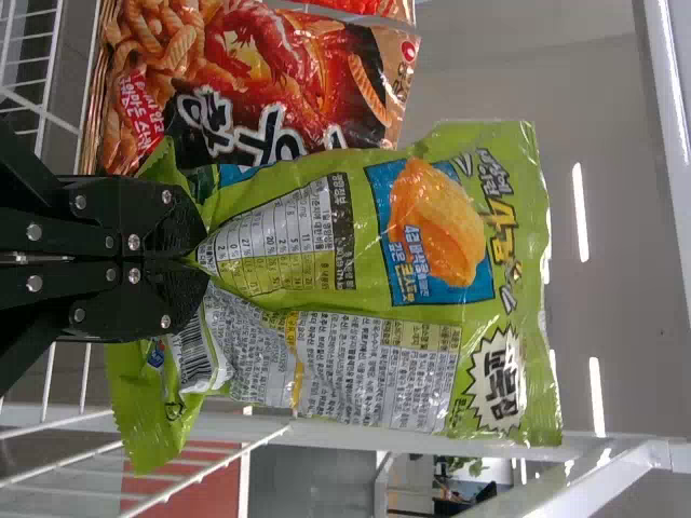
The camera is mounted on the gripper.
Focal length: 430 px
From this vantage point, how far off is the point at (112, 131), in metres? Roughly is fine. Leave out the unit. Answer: 0.25
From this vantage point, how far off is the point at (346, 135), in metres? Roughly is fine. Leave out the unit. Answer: 0.27
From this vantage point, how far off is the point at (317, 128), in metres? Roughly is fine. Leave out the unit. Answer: 0.27
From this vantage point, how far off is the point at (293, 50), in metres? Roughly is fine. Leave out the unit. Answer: 0.26
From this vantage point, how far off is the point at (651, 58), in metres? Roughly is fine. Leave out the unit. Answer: 0.28
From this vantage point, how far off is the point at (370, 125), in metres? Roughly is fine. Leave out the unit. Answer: 0.28
